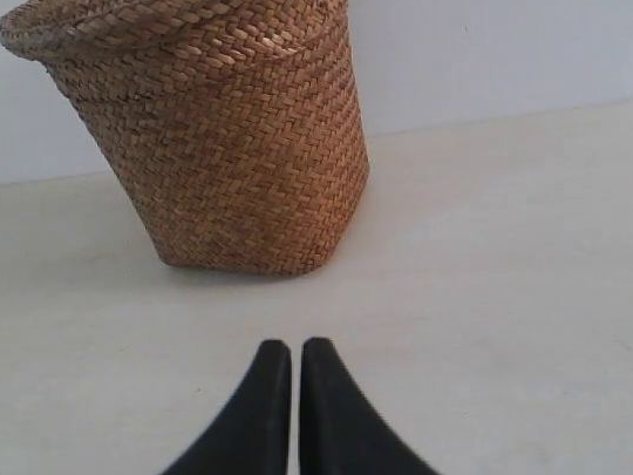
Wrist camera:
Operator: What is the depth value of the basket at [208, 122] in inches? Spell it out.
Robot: fifteen inches
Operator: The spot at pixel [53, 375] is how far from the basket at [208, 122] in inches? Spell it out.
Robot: nine inches
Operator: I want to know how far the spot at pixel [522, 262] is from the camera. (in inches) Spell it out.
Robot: seventeen inches
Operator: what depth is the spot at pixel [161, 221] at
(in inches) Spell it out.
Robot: eighteen inches
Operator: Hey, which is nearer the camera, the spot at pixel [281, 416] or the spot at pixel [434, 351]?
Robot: the spot at pixel [281, 416]
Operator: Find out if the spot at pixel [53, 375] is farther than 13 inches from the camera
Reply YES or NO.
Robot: YES
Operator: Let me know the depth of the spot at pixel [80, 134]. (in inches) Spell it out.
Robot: twenty-nine inches
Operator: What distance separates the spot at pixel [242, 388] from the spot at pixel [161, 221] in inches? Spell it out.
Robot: fifteen inches
